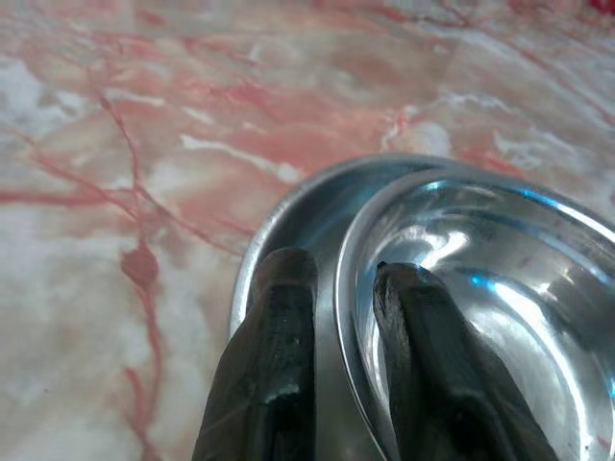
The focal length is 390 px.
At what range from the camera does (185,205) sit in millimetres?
192

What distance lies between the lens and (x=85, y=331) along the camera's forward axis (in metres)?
0.143

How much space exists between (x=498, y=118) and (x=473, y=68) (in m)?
0.091

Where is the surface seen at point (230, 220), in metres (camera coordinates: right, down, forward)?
(-0.040, -0.005, 0.192)

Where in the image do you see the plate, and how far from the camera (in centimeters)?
[299,216], 16.6 centimeters

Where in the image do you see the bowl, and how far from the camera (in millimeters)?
[500,270], 174 millimeters

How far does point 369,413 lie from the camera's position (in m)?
0.091

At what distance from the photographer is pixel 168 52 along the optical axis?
0.934 feet

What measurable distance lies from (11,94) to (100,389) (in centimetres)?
18.8

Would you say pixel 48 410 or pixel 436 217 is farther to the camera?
pixel 436 217

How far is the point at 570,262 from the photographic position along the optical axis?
0.166 meters

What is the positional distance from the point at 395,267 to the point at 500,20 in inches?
22.26

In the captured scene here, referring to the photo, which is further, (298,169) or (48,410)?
(298,169)

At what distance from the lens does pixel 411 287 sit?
0.262 feet

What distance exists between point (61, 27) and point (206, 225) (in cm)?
21.6

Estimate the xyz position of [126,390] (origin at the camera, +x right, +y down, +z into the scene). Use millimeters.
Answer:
(-64, 55, 133)

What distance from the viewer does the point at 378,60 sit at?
35.1 centimetres

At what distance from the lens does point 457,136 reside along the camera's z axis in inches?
11.37

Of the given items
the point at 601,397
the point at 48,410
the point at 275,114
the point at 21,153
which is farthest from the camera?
the point at 275,114
